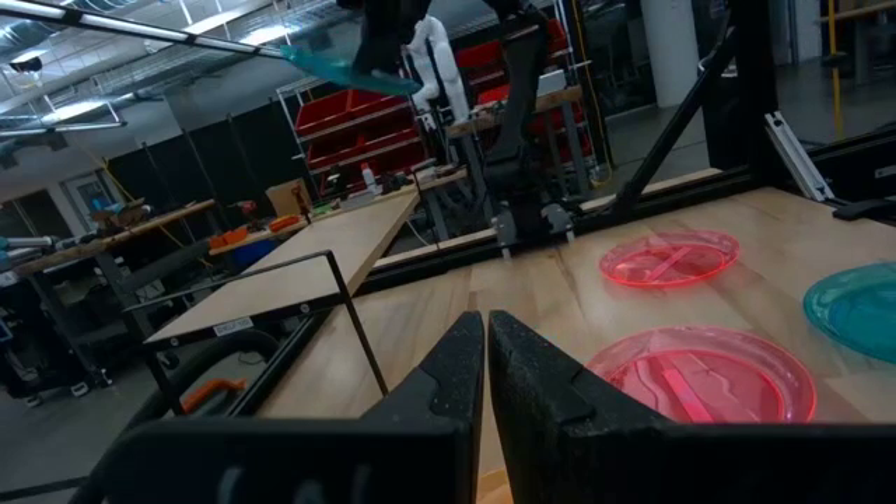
Q: Robot, how far forward along the gripper's pointing direction is the teal plate at x=850, y=300 from your fingertips?
A: 247 mm.
Q: Quick one: fingertip distance to the pink plate at x=710, y=375?
A: 322 mm.
Q: Give the horizontal offset in the image from the fingertips to the teal plate at x=850, y=300.
A: Right by 325 mm.
